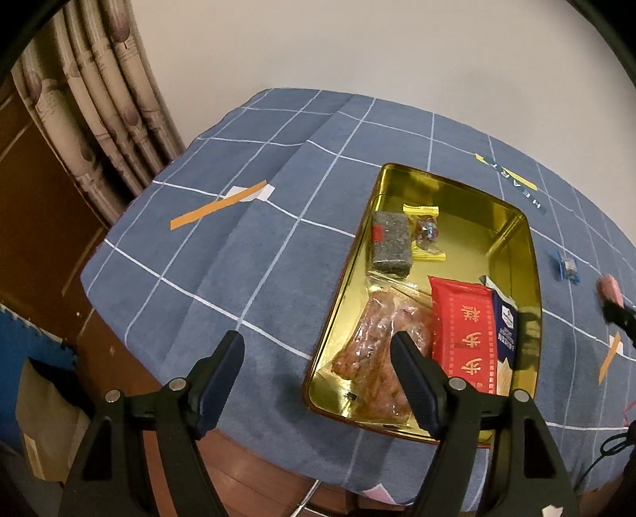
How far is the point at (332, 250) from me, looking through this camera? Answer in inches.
9.4 inches
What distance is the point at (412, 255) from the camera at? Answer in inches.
8.7 inches
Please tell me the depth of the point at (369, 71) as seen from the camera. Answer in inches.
14.6 inches
